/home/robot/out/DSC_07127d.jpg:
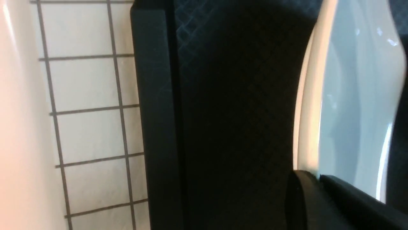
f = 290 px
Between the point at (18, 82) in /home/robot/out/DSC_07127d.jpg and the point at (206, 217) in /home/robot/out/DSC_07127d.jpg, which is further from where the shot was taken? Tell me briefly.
I think the point at (206, 217) in /home/robot/out/DSC_07127d.jpg.
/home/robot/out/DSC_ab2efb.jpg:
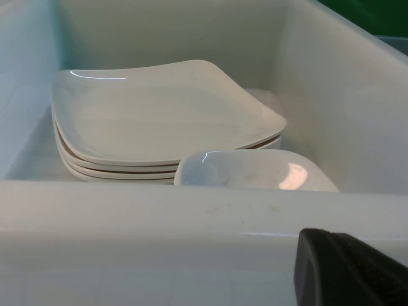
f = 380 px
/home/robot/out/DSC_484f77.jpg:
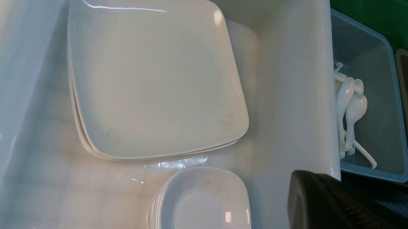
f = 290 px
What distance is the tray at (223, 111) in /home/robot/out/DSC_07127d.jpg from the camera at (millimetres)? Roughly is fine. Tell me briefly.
The tray at (223, 111) in /home/robot/out/DSC_07127d.jpg sits about 247 mm away.
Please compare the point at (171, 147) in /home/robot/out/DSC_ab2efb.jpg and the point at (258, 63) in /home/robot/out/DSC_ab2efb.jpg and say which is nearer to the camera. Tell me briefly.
The nearer one is the point at (171, 147) in /home/robot/out/DSC_ab2efb.jpg.
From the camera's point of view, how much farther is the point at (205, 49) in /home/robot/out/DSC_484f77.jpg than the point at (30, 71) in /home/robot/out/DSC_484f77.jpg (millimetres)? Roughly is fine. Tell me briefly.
by 100 mm
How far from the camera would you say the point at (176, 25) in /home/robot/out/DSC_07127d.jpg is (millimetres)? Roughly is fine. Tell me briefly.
About 224 mm from the camera.
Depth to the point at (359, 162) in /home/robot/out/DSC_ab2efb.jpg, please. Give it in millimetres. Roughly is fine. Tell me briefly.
Approximately 361 mm.
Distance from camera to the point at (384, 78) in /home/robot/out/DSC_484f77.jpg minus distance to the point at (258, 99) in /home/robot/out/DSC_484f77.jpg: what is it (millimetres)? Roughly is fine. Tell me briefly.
The point at (384, 78) in /home/robot/out/DSC_484f77.jpg is farther by 83 mm.
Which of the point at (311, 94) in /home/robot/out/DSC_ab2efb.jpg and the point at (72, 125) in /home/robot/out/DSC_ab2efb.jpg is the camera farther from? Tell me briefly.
The more distant is the point at (311, 94) in /home/robot/out/DSC_ab2efb.jpg.
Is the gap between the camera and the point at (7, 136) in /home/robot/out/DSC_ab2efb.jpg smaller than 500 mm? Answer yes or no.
yes
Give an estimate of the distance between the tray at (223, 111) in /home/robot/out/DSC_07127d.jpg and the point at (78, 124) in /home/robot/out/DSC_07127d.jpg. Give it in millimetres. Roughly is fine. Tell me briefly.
approx 115 mm
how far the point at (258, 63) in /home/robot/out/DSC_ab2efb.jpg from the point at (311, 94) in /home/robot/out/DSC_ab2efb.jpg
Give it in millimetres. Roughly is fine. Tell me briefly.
Straight line: 167 mm.
